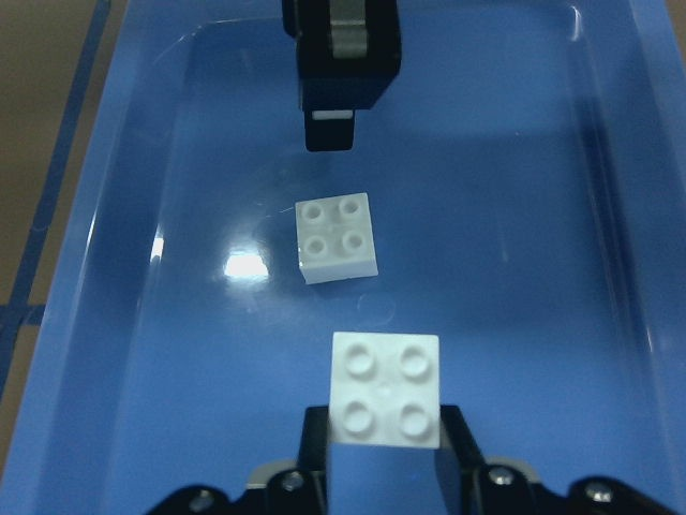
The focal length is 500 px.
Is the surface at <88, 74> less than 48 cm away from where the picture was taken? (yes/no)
yes
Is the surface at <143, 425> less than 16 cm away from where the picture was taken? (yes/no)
no
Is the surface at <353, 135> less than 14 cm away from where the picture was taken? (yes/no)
no
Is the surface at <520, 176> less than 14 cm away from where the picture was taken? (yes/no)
no
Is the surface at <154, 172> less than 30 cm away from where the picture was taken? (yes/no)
yes
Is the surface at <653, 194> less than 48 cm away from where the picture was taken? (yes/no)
yes
